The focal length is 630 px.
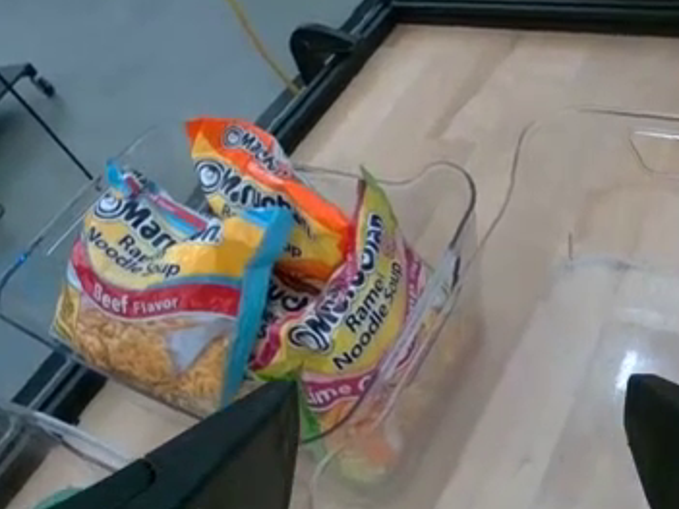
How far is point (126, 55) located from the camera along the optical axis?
2967 millimetres

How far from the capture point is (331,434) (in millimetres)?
301

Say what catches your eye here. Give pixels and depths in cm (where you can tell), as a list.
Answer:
- noodle packs (231,291): 33.4 cm
- bin (442,223)

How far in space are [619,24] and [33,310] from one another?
0.50 meters

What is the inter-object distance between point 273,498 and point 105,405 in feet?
1.27

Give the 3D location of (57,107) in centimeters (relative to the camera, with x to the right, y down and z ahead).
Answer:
(-120.0, -62.5, 283.5)

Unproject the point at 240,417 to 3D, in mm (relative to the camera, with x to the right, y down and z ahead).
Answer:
(-14, 23, 88)

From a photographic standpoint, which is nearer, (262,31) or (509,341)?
(509,341)

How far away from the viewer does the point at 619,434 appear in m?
0.31

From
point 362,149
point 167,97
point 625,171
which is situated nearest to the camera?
point 625,171

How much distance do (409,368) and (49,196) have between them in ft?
7.74

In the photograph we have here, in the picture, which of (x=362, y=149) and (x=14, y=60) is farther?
(x=14, y=60)

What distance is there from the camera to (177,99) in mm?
2551

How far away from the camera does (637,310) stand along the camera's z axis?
1.165 ft

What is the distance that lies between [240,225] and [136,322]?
73 millimetres

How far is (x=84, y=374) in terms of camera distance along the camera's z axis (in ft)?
1.46

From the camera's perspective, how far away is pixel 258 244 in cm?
33.6

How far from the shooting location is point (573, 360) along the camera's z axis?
0.35 m
